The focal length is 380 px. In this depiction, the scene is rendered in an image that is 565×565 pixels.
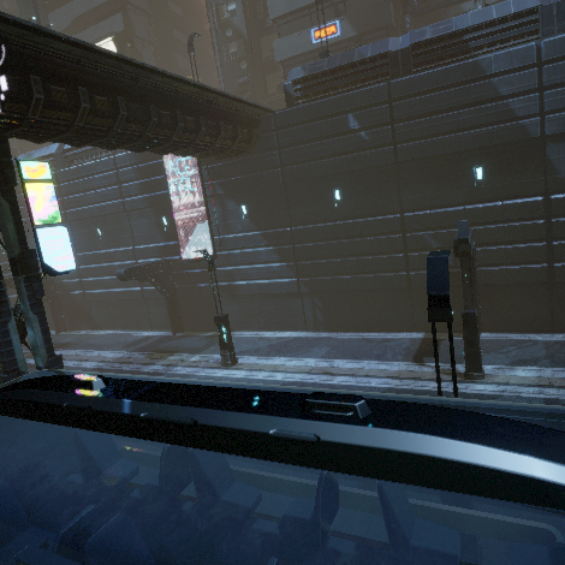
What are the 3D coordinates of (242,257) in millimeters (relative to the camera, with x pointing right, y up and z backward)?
(-2243, 1471, -22635)

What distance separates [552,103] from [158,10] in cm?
4228

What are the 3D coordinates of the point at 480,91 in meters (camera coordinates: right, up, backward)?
(8.26, 7.94, -15.04)

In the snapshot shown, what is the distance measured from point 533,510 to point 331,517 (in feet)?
21.1

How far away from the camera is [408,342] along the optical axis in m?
17.8

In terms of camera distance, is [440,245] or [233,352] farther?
[233,352]

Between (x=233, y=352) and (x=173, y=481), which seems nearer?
(x=173, y=481)

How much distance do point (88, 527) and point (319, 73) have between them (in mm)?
19682

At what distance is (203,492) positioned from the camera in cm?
436

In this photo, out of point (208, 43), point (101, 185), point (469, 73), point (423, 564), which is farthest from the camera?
point (208, 43)

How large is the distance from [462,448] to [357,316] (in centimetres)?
1824

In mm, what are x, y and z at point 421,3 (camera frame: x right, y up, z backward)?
(9423, 18895, -24494)

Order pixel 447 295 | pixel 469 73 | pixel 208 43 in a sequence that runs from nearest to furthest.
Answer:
pixel 447 295
pixel 469 73
pixel 208 43

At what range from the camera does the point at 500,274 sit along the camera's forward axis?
16.2m

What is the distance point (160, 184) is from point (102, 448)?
21.1 meters

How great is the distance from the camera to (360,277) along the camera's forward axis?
19.4m

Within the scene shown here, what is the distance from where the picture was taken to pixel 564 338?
15.2 m

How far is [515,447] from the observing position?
2175mm

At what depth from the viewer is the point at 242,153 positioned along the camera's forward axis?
794 inches

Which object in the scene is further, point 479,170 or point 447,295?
point 479,170

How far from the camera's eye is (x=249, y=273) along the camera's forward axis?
22.7 meters

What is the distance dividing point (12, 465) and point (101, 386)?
9.91 ft

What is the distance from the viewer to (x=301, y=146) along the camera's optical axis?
1938cm
